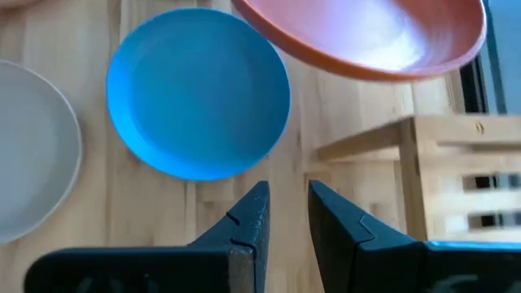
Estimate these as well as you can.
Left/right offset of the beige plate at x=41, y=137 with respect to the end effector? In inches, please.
The side offset from the fingertips to the beige plate at x=41, y=137 works out to 9.7in left.

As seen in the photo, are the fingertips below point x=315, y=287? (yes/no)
No.

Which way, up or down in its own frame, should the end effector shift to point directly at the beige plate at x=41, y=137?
To aim directly at the beige plate at x=41, y=137, the end effector must shift, in its own frame, down.

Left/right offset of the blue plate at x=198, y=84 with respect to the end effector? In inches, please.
The side offset from the fingertips to the blue plate at x=198, y=84 works out to 3.6in left.

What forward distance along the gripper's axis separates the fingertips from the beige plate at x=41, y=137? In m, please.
The fingertips would draw level with the beige plate at x=41, y=137 after a forward move of 0.163m.

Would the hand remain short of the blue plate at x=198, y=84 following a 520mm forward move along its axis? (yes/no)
no

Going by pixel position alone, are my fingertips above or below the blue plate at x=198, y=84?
The fingertips appear below the blue plate at x=198, y=84 in the image.

